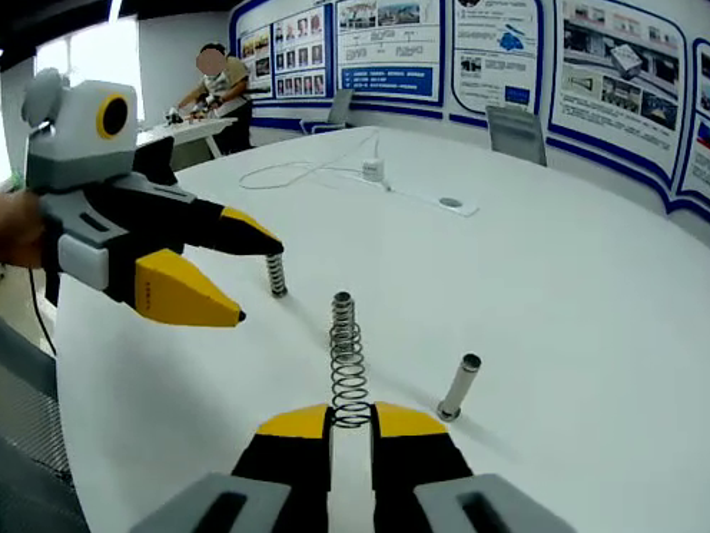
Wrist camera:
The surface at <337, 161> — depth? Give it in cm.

71.4 cm

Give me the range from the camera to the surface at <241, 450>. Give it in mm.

158 mm

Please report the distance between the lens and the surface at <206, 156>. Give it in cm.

217.4 cm

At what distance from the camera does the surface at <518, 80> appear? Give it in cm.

151.9 cm

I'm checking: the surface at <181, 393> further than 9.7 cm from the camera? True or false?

true

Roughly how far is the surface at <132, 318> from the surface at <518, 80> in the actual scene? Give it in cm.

225.3 cm

